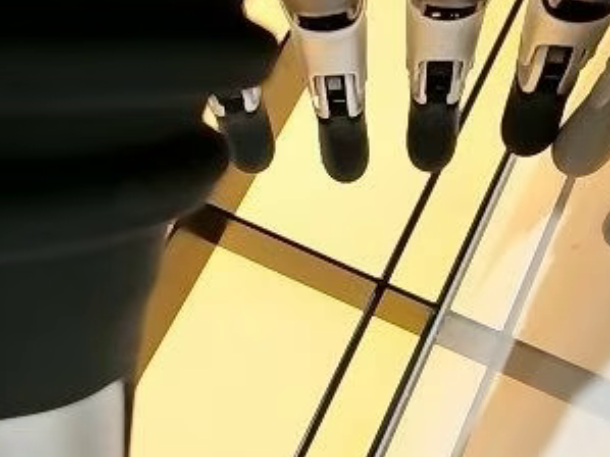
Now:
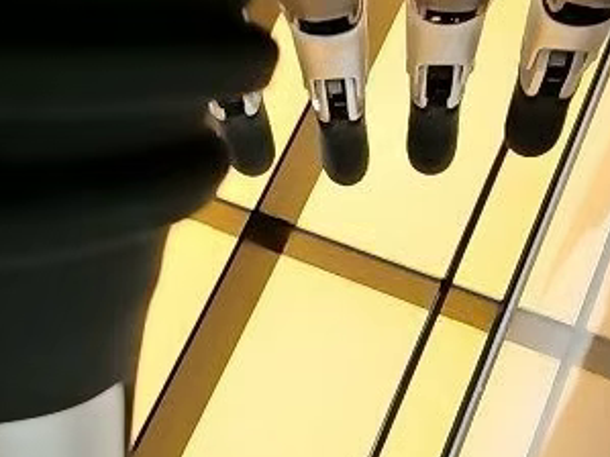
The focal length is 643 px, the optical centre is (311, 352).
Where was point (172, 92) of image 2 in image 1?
on the gripper
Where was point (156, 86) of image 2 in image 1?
on the gripper
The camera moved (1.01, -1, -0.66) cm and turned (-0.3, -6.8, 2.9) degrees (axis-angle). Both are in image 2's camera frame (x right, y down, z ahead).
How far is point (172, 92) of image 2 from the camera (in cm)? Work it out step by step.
Same point in image 1: it moves with the camera, so can't triangulate
Depth ≈ 5.8 cm
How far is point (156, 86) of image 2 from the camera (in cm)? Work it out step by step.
Same point in image 1: it moves with the camera, so can't triangulate
Depth ≈ 5.7 cm
